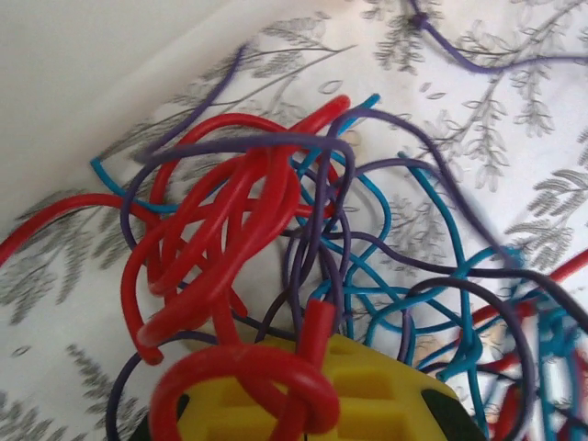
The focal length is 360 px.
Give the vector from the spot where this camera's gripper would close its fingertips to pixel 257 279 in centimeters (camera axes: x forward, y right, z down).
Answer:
(0.2, -1.2, -1.9)

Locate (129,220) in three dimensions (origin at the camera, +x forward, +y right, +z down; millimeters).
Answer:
(87, -41, 0)

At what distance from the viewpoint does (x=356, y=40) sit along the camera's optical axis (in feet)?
0.34

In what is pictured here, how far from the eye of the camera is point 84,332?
85 mm

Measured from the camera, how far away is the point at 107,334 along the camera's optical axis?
0.09 metres

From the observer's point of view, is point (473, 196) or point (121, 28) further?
point (473, 196)

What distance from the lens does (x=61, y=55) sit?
8.4cm

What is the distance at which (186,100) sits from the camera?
91mm

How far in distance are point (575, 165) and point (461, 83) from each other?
0.170ft

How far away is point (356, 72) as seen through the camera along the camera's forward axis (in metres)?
0.10

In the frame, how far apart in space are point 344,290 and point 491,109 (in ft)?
0.25

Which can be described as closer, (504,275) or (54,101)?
(54,101)

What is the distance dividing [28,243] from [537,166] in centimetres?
14.9

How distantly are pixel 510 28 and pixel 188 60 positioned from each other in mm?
103

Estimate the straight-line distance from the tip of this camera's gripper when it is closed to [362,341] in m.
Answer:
0.02

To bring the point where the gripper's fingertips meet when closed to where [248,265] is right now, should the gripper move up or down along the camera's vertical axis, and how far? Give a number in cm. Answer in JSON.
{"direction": "up", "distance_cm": 2.2}

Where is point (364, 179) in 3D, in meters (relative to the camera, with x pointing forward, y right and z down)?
(0.101, 0.019, -0.012)

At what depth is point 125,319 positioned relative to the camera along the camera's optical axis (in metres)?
0.08

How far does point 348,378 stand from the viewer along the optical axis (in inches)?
2.79

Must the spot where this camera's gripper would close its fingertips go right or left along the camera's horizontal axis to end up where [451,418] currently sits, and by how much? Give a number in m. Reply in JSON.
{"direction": "right", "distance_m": 0.022}

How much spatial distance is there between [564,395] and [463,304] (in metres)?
0.05

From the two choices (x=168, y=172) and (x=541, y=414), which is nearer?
(x=168, y=172)

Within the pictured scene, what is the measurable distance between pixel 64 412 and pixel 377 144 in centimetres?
10.6

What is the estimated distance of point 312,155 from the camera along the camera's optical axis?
9.2 cm

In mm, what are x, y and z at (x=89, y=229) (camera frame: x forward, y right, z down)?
(86, -50, 2)
